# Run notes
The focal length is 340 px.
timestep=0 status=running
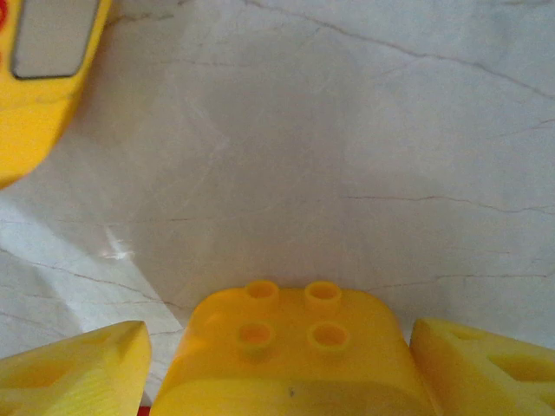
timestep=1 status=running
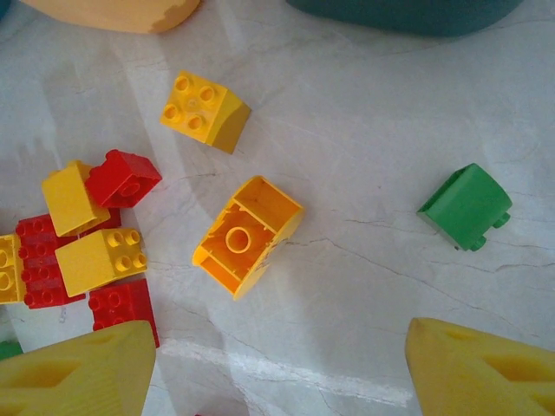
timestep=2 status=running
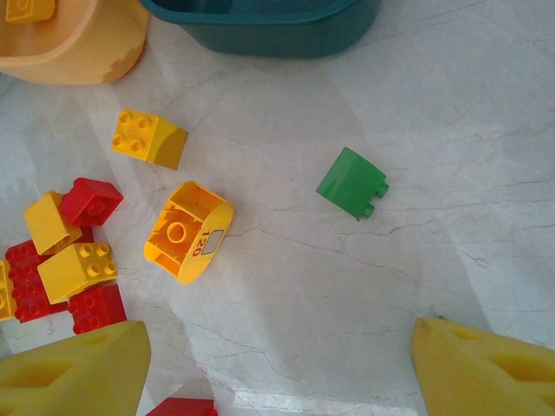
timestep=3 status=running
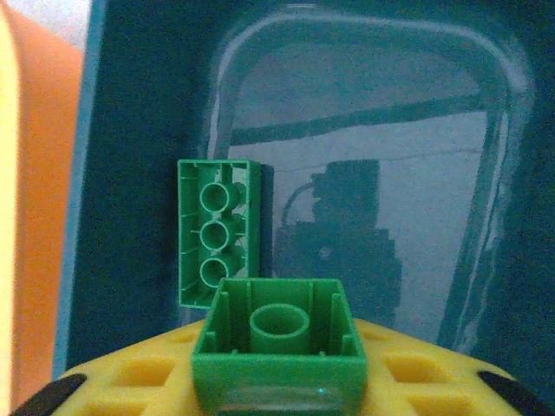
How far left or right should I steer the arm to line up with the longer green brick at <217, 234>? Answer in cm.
left: 2.6

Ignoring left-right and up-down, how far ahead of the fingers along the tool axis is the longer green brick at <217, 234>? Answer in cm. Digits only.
6.1

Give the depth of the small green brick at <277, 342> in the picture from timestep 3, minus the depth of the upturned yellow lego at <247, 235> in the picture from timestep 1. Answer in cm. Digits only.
-9.9

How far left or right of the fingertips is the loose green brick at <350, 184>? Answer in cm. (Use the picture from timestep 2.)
right: 4.4

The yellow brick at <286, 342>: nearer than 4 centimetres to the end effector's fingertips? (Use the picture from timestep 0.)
yep

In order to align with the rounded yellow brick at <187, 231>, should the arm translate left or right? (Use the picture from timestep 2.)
left

